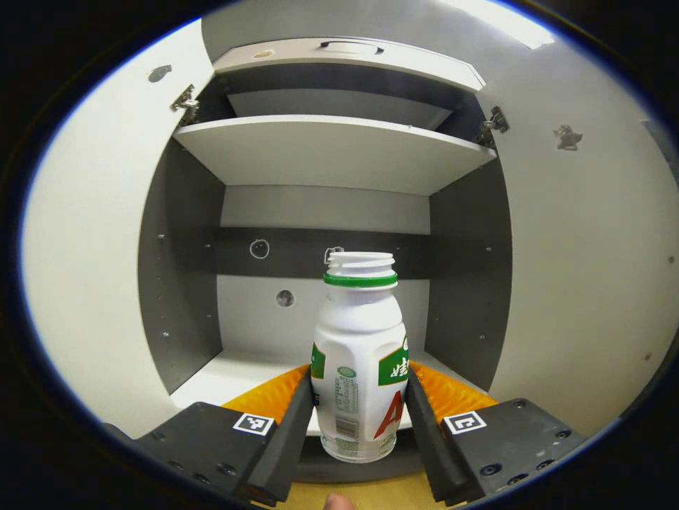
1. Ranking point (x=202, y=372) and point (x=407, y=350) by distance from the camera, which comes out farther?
Point (x=202, y=372)
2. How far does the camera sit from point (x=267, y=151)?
32.0 cm
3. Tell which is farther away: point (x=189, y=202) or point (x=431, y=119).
Point (x=431, y=119)
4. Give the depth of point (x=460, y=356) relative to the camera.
33.5 cm
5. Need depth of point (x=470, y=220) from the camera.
34.5 cm
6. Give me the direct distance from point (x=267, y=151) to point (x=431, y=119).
36.5 cm
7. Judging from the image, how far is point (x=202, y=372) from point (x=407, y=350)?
42.4 cm
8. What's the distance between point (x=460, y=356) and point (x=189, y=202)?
57.9 cm
